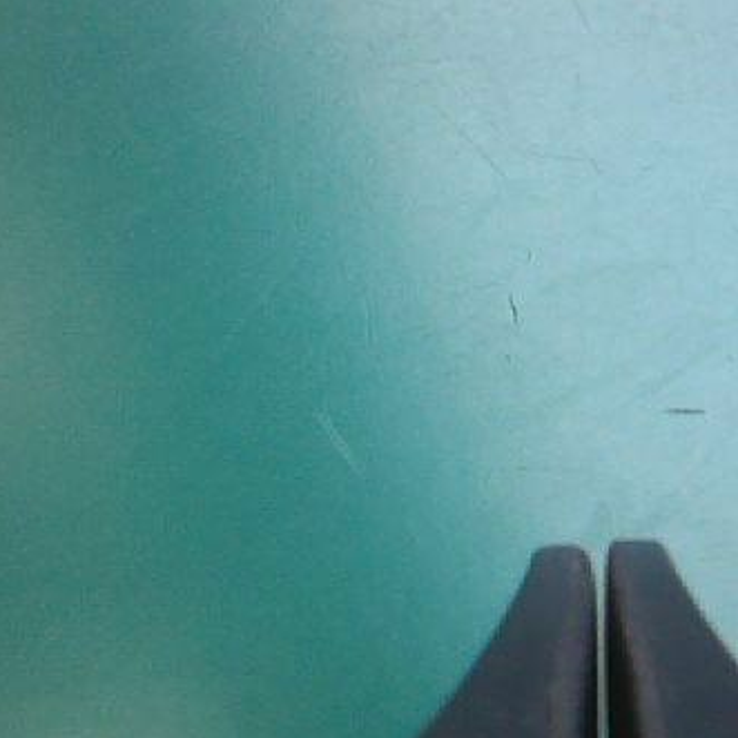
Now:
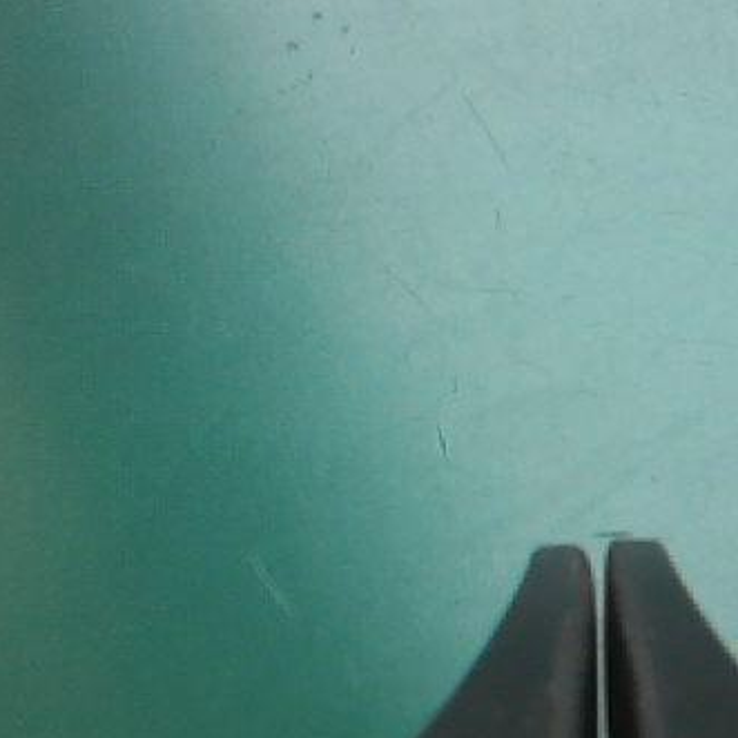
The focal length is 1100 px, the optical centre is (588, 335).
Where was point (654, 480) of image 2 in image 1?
[729, 359]
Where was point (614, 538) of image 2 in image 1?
[685, 415]
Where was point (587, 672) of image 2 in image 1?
on the gripper
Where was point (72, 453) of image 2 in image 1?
[141, 302]
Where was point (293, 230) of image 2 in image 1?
[365, 86]
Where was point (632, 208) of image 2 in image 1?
[718, 77]
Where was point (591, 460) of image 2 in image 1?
[665, 336]
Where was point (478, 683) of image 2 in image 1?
on the gripper
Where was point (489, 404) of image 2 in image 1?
[562, 274]
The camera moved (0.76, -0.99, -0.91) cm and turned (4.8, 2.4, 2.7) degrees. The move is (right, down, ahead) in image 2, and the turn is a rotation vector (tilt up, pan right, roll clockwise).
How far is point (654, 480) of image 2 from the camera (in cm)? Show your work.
Match in image 1: (729, 359)
Lens distortion: small
With the camera's turn undone = (729, 359) rotated by (-4.8, -2.4, -2.7) degrees = (686, 446)
Parallax in y = 446 - 480 = -34 px
Pixels from centre = 446 - 335 = 111 px
Depth = (focal length * move down - pixels from centre * move ahead) / parallax = (1100 * (-0.99) - 111 * (-0.91)) / (-34) = (-1089 - (-101.01)) / (-34) = -987.99 / (-34) = 29.1 cm
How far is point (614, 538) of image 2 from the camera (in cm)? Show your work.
Match in image 1: (685, 415)
Lens distortion: small
With the camera's turn undone = (685, 415) rotated by (-4.8, -2.4, -2.7) degrees = (645, 504)
Parallax in y = 504 - 538 = -34 px
Pixels from centre = 504 - 335 = 169 px
Depth = (focal length * move down - pixels from centre * move ahead) / parallax = (1100 * (-0.99) - 169 * (-0.91)) / (-34) = (-1089 - (-153.79)) / (-34) = -935.21 / (-34) = 27.5 cm
